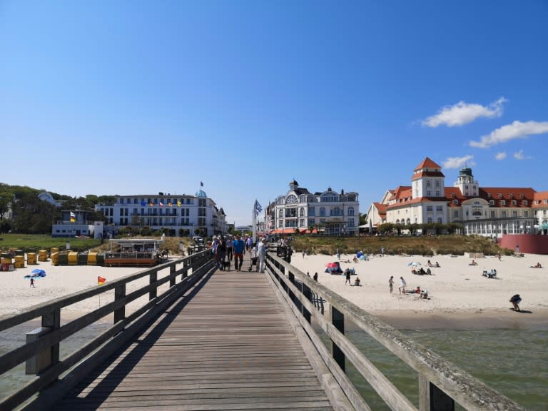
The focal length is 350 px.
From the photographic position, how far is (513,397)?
1042 cm

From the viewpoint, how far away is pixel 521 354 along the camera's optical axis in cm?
1388

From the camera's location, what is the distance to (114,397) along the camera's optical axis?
360cm

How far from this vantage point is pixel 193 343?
5492 mm

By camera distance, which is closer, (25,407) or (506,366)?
(25,407)

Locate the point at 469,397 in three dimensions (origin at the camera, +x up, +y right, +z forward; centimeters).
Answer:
(-82, 84, 151)

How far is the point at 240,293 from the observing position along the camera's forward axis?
1025 cm

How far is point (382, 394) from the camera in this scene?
2.36m

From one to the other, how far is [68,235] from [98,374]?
81467 mm

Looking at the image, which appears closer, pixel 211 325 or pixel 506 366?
pixel 211 325

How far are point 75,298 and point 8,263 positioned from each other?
3474 cm

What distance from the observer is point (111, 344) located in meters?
4.94

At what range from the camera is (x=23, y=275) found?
28.9 metres

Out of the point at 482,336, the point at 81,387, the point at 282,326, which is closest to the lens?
the point at 81,387

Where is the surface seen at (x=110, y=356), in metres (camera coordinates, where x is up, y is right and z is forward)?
(-2.05, -2.22, 4.82)

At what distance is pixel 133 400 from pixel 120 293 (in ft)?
7.83

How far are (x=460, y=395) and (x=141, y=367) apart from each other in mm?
3984

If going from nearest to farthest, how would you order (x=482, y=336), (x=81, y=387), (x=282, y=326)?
(x=81, y=387), (x=282, y=326), (x=482, y=336)

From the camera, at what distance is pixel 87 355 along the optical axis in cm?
464

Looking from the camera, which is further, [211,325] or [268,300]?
[268,300]

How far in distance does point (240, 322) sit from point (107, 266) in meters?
32.6

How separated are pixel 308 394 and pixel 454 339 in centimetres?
1467

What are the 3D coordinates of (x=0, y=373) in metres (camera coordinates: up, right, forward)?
(-1.23, -2.00, 2.59)
